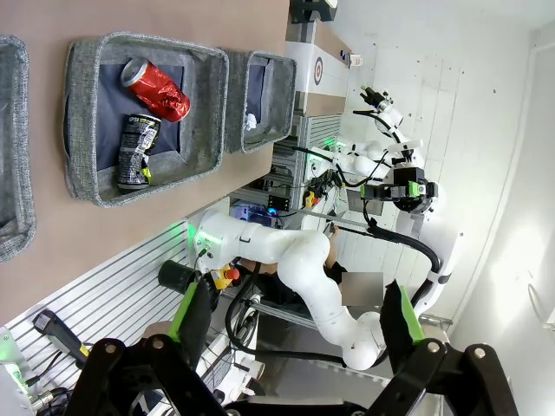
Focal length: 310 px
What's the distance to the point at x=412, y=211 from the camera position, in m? 0.63 m.
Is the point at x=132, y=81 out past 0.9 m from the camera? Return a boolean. False
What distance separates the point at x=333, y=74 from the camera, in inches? 85 in.
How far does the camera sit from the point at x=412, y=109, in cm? 307 cm.
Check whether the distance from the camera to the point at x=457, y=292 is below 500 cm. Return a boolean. True
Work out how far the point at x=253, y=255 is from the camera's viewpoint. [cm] 92 cm.
